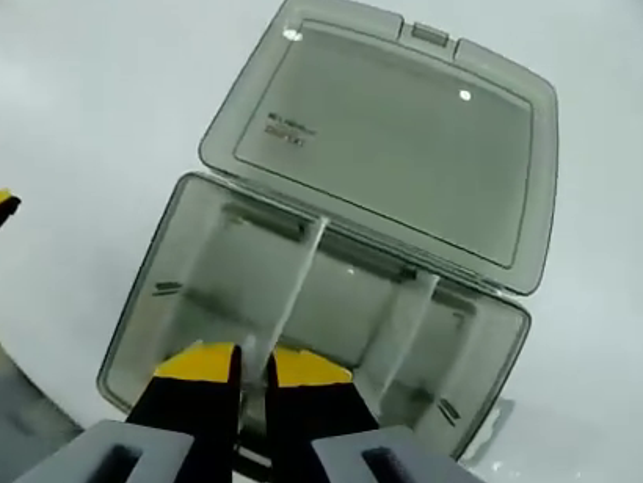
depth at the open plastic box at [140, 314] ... 13.2 centimeters.
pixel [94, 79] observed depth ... 18.2 centimeters.
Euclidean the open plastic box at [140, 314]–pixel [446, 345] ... 15.2 centimeters.
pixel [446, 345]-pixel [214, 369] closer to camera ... Pixel [214, 369].
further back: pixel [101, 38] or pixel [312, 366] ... Pixel [101, 38].
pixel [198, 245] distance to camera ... 16.8 centimeters.
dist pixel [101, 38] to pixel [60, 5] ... 11.6 centimeters.
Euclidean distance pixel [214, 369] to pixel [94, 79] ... 22.8 centimeters.
